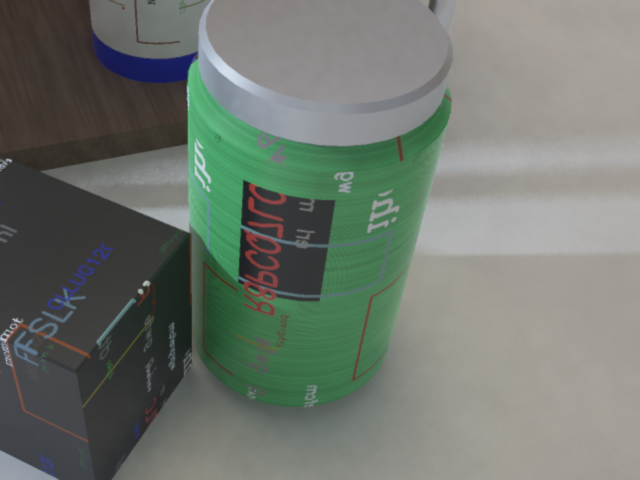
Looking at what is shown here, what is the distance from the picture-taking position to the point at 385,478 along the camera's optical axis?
0.32m

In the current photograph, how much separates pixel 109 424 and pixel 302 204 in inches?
3.98

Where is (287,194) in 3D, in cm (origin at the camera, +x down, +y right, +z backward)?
(-1.3, -0.9, -25.1)

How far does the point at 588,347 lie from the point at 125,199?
0.22 meters

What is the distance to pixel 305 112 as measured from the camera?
9.19 inches

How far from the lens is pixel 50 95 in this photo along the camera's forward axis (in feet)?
1.41

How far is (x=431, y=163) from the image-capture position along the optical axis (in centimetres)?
26.7

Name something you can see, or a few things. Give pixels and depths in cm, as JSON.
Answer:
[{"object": "jar", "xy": [309, 186], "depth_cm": 24.8}]

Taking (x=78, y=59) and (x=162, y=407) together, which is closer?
(x=162, y=407)

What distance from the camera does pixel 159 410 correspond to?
328 millimetres

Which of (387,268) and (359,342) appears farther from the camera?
(359,342)

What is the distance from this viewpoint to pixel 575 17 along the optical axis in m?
0.56

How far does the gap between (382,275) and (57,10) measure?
290 mm

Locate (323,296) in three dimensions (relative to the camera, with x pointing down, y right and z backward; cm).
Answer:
(1.8, 0.1, -28.3)

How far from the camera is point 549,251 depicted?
410 mm

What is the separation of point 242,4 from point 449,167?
206 millimetres

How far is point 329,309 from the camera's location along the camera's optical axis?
289mm

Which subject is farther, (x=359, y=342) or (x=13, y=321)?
(x=359, y=342)
